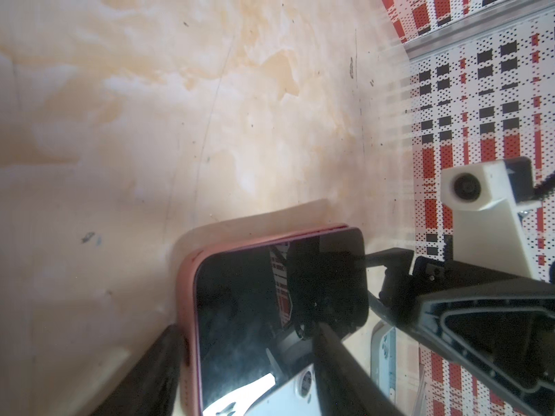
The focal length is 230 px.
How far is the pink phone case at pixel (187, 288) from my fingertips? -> 31 mm away.
